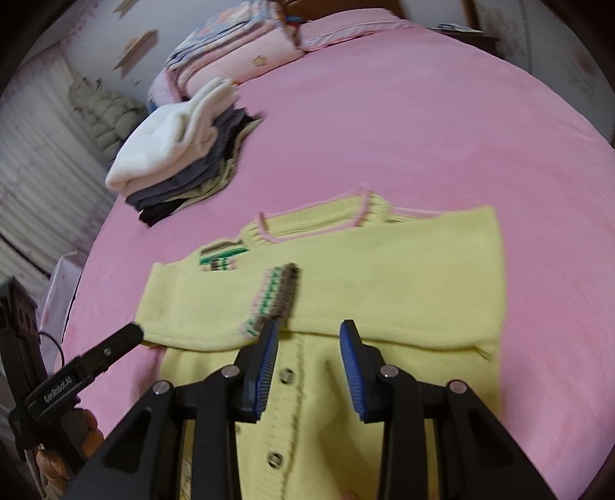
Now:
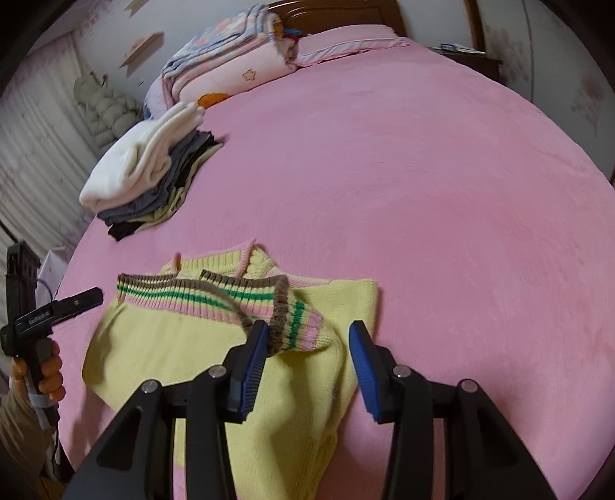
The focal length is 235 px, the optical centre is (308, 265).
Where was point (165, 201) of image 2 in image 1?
[214, 172]
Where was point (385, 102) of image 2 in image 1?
[421, 78]
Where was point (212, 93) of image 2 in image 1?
hidden
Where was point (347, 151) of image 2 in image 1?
[411, 117]
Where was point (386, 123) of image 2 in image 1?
[432, 95]
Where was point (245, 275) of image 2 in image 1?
[368, 215]
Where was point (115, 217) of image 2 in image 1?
[148, 199]
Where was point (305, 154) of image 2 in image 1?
[370, 119]
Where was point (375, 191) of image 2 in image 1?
[453, 146]
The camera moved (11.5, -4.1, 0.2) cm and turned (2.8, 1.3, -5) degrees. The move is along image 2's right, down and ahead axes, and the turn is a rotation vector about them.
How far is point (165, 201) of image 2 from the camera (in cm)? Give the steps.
Match in image 1: (214, 172)
Lens distortion: too large to triangulate
Depth by eye ≈ 38.1 cm
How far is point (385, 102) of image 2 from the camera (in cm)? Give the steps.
Match in image 1: (421, 78)
Lens distortion: too large to triangulate
Depth by eye ≈ 35.7 cm
